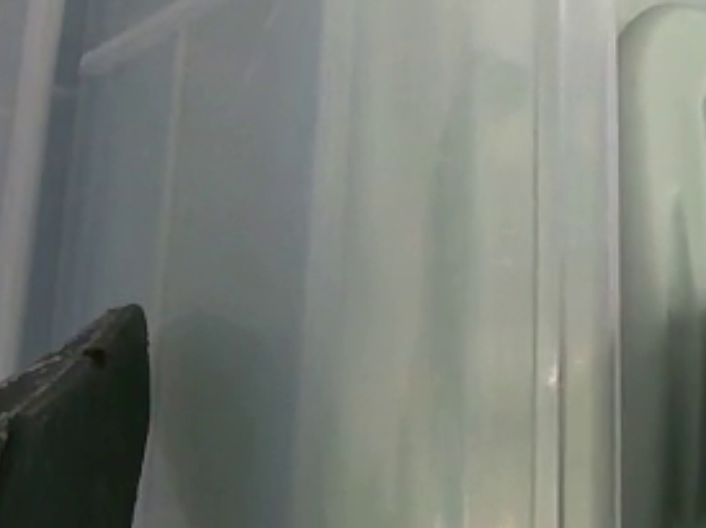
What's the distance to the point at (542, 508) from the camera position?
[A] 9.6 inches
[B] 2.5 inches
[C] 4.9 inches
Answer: C
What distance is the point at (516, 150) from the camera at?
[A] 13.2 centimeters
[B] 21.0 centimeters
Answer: A
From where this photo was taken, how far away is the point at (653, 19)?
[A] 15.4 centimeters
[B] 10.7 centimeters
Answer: A
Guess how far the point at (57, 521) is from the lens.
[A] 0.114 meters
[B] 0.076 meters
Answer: A
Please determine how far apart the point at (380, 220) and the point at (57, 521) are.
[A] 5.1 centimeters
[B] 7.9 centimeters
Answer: A
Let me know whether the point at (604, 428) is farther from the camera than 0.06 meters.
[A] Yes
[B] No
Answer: A
